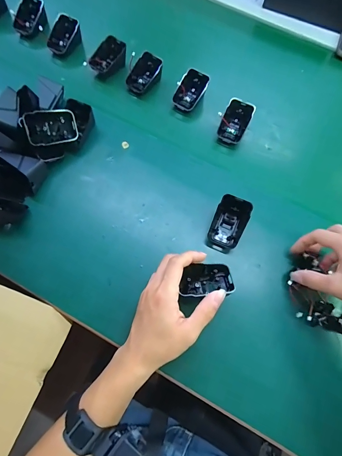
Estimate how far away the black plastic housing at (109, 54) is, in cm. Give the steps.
Opposite edges: (123, 41), (97, 76)
Actual size ~ 7.7 cm
Size in pixels = sqrt((123 - 97)**2 + (76 - 41)**2) = 44 px
Focal length ~ 280 px
Depth = focal length * actual size / size in pixels = 280 * 7.7 / 44 = 49.0 cm
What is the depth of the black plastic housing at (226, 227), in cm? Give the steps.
Opposite edges: (239, 198), (218, 250)
Actual size ~ 7.8 cm
Size in pixels = sqrt((239 - 218)**2 + (250 - 198)**2) = 56 px
Depth = focal length * actual size / size in pixels = 280 * 7.8 / 56 = 39.0 cm
